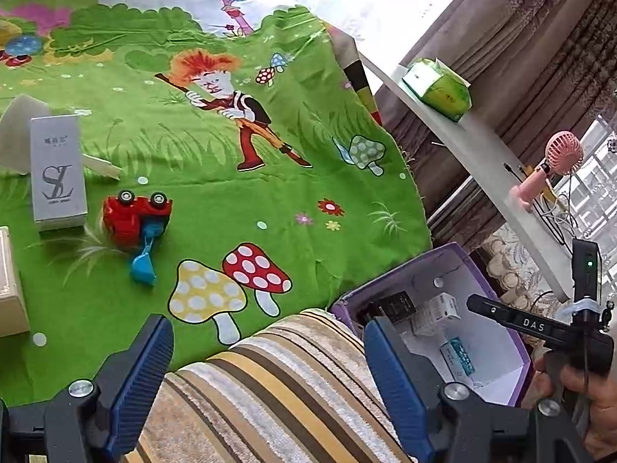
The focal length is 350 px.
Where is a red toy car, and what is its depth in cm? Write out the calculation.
Location: (127, 213)
Edges: (137, 196), (137, 246)
Span in pixels = 246 - 196 = 50 px
True span ≈ 3.8 cm
Distance = focal length · true span / span in pixels = 350 · 3.8 / 50 = 26.6 cm
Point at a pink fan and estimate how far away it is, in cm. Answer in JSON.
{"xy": [562, 160], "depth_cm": 47.9}
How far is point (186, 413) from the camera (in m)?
0.154
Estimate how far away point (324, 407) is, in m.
0.169
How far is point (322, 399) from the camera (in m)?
0.174
